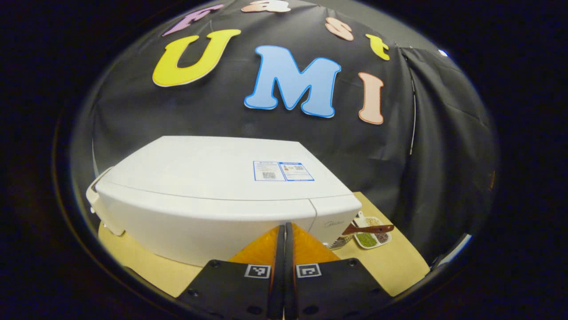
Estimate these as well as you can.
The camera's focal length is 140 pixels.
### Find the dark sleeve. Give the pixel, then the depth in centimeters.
I'd need a view that shows the dark sleeve, and this one doesn't.

### Distance of the point at (221, 199) from the lens? Tell me briefly.
About 14.1 cm.

### At which pixel can you see the microwave oven, and how far away, in centimeters?
(222, 195), 14.6 cm

### Say whether the point at (268, 61) sits closer to the lens than the point at (338, 218) does. Reply YES or NO.
NO

